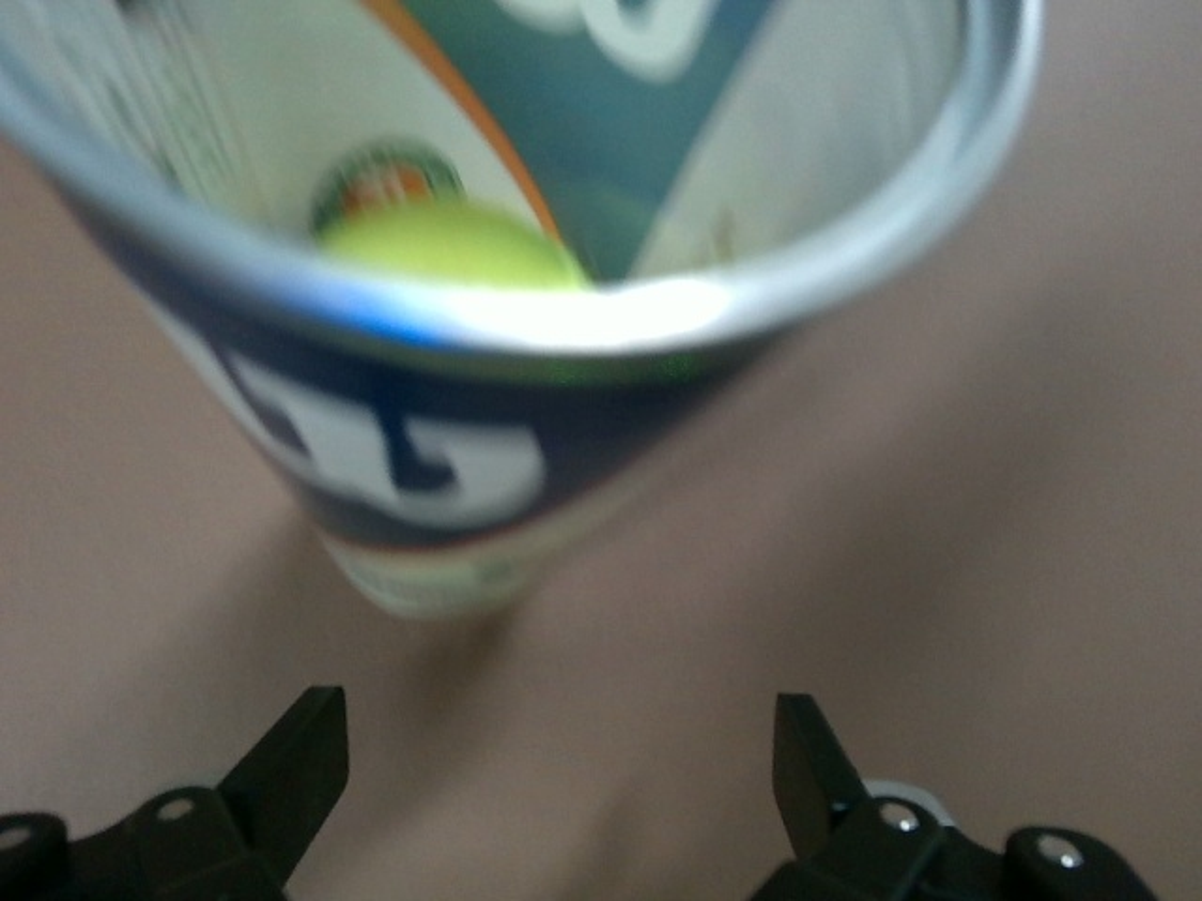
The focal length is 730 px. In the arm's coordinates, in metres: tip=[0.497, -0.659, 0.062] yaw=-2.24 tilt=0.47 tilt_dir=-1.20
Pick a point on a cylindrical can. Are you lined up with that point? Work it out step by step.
Cylindrical can: pixel (740, 160)
Going straight down, the gripper lands at: (526, 724)
Error right in the image ≈ 0.023 m
Error up in the image ≈ 0.106 m
Image right, in the arm's axes = (cos(yaw), sin(yaw)) = (cos(-2.24), sin(-2.24)) = (-0.620, -0.784)
Image up, in the arm's axes = (-sin(yaw), cos(yaw)) = (0.784, -0.620)
Move = error right × image right + error up × image up = 0.023 × (-0.620, -0.784) + 0.106 × (0.784, -0.620) = (0.069, -0.084) m
New position = tip + move = (0.497, -0.659) + (0.069, -0.084) = (0.566, -0.743) m
Length of the move = √(0.069² + (-0.084)²) = 0.109 m
Lined up (within 0.02 m)? 0.109 ≥ 0.02, so no
